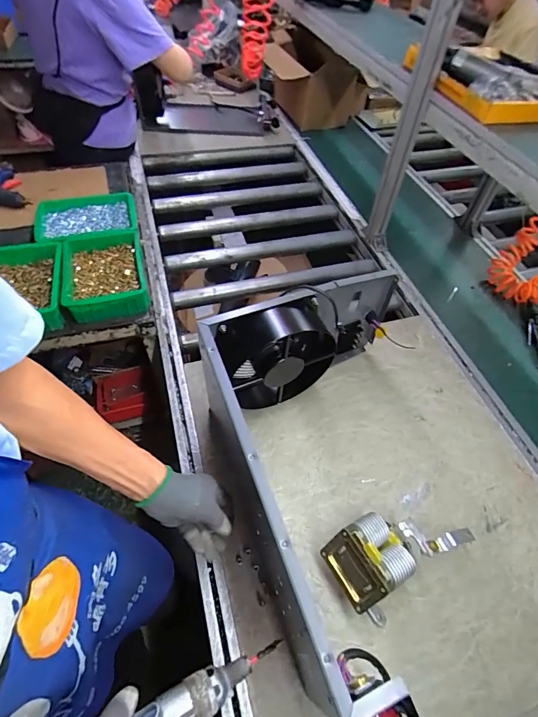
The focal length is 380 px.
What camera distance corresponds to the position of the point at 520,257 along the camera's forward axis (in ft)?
3.324

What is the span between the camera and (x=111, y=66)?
1.077 meters

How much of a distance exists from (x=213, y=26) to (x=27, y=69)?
87.9 centimetres

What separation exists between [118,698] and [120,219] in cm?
101.2

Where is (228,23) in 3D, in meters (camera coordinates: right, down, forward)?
(-0.179, -1.479, 1.664)

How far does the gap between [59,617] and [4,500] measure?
0.187 meters

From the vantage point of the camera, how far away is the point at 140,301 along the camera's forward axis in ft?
2.864

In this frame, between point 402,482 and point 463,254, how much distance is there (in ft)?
2.479

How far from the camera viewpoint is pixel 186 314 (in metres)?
1.248

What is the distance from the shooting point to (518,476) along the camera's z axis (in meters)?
0.709

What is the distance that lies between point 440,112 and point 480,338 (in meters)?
0.510

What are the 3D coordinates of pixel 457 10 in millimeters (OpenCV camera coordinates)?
(344, -635, 679)

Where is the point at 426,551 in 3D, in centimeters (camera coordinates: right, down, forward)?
(23.2, 28.4, 56.5)

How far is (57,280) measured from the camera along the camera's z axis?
913 millimetres

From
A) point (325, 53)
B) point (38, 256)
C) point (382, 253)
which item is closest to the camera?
point (38, 256)

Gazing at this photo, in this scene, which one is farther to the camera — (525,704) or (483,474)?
(483,474)

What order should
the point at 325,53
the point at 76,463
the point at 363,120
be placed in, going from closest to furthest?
the point at 76,463, the point at 325,53, the point at 363,120

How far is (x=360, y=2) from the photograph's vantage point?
1.116 m

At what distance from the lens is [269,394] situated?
73.8 cm

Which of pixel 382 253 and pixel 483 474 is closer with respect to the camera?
pixel 483 474

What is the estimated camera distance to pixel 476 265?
1.087 meters

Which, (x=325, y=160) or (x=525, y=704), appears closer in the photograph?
(x=525, y=704)

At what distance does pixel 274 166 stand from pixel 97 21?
64.8 centimetres
